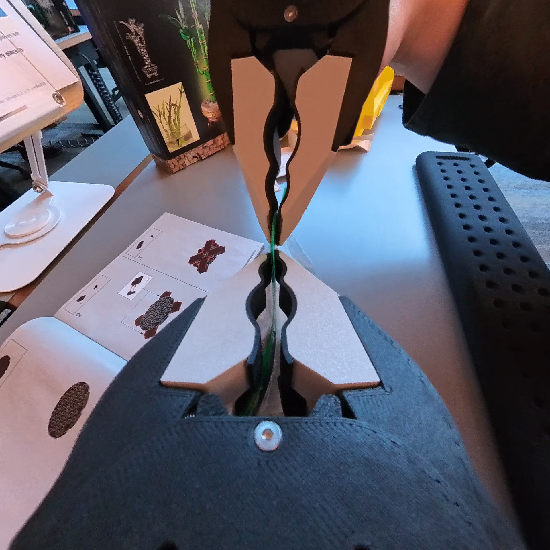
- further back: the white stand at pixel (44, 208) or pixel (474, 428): The white stand at pixel (44, 208)
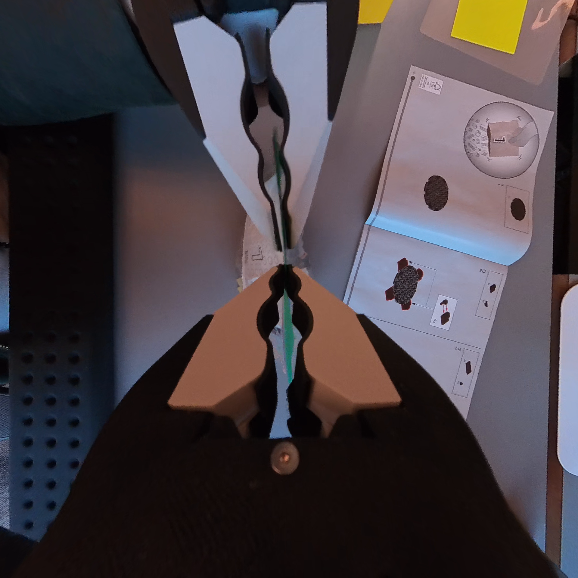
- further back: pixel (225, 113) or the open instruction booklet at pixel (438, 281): The open instruction booklet at pixel (438, 281)
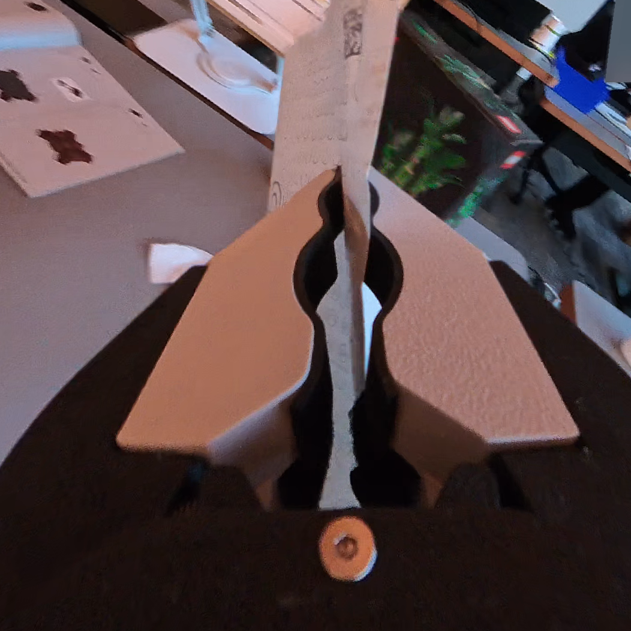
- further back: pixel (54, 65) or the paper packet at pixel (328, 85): Pixel (54, 65)
